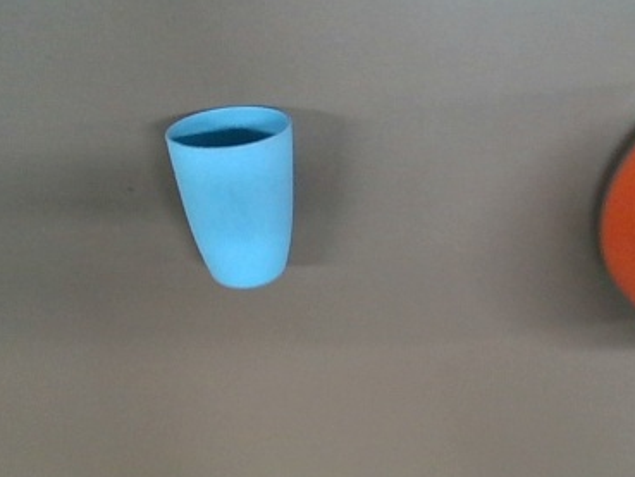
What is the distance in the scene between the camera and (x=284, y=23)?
0.433 m

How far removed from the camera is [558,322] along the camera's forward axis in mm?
520

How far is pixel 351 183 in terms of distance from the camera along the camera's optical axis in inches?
18.78

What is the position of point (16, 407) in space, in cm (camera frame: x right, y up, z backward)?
(-26.2, -14.7, -57.2)

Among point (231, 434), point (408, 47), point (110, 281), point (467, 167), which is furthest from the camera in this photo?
point (231, 434)

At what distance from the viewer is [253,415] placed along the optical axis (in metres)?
0.568

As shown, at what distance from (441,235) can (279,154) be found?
149mm

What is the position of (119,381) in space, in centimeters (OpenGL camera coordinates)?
(-16.7, -12.1, -55.7)

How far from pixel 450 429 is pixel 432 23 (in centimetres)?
33.5

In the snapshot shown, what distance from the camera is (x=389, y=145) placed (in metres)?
0.464

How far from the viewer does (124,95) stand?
0.456 meters

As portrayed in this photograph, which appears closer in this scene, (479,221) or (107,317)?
(479,221)

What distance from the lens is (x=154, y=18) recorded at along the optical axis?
0.434 metres

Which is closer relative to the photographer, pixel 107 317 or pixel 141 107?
pixel 141 107

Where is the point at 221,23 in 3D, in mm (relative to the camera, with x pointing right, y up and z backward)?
(-61, 137, -434)

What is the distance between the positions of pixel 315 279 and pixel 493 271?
0.442 feet

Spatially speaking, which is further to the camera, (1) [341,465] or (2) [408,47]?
(1) [341,465]

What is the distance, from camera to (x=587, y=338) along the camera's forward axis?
52.6 cm

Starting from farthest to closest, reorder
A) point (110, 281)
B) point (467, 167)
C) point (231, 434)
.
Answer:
point (231, 434)
point (110, 281)
point (467, 167)

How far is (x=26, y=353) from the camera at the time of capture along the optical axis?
1.796 ft

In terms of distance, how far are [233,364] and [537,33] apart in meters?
0.335

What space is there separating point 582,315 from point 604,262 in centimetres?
4.8

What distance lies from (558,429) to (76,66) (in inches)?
18.77
